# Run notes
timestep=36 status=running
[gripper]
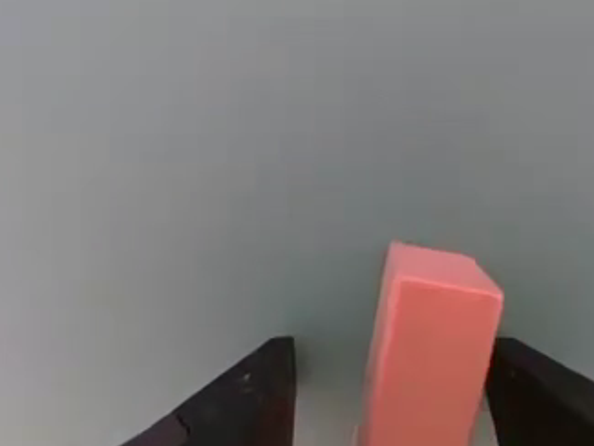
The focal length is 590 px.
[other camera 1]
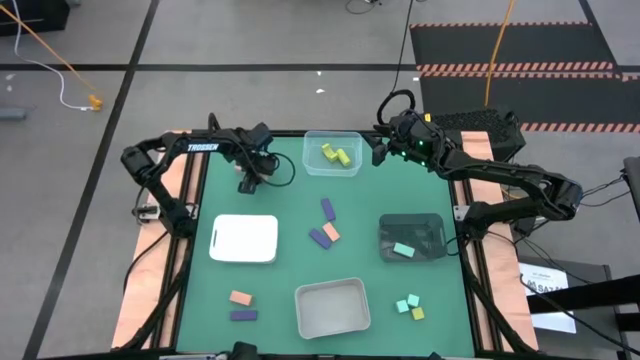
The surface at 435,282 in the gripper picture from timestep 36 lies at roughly 76 mm from the camera.
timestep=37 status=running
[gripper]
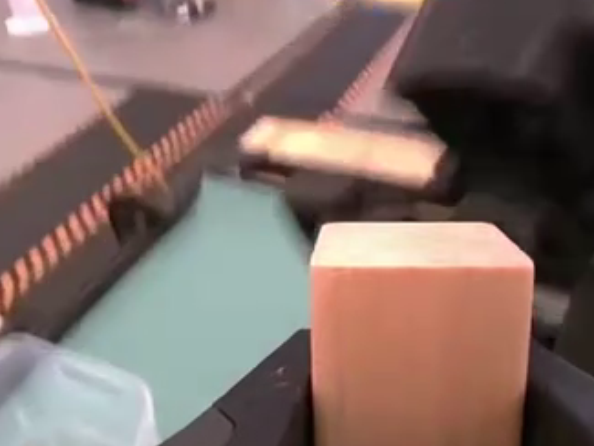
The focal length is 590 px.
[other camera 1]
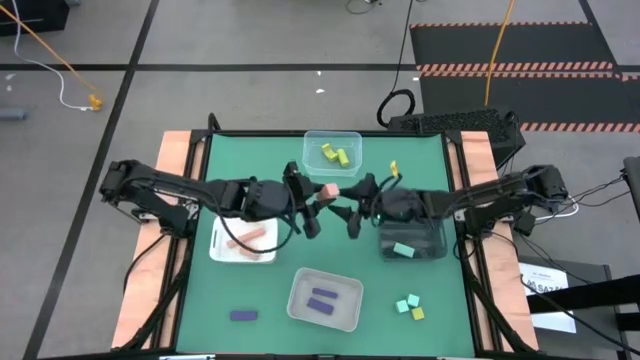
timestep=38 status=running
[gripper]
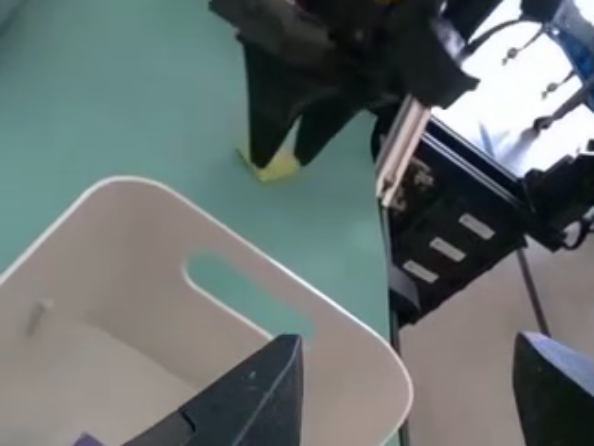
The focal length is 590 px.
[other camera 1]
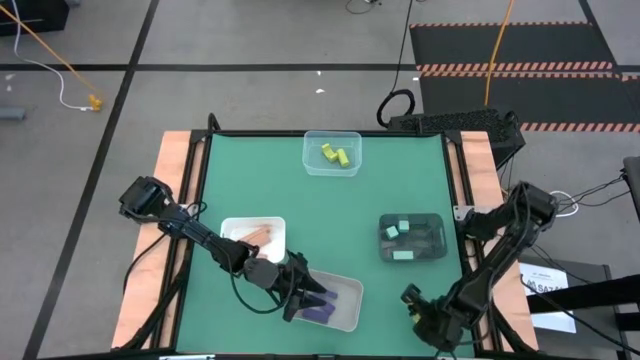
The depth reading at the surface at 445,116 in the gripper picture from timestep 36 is 88 mm.
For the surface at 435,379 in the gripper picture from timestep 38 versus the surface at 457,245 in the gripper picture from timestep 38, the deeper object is the surface at 435,379 in the gripper picture from timestep 38.
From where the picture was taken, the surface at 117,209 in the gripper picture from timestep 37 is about 663 mm away.
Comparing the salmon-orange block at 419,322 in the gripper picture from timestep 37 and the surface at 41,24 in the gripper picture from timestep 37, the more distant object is the surface at 41,24 in the gripper picture from timestep 37.
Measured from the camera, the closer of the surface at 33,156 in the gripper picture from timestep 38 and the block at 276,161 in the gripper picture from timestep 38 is the surface at 33,156 in the gripper picture from timestep 38.
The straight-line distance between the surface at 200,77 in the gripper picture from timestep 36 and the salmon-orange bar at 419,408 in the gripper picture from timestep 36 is 58 mm.
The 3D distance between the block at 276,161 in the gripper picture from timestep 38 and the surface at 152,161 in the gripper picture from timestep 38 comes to 93 mm.
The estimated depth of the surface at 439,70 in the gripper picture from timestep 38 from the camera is 321 mm.
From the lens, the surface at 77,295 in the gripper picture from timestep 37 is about 548 mm away.
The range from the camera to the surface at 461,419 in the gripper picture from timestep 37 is 72 mm.
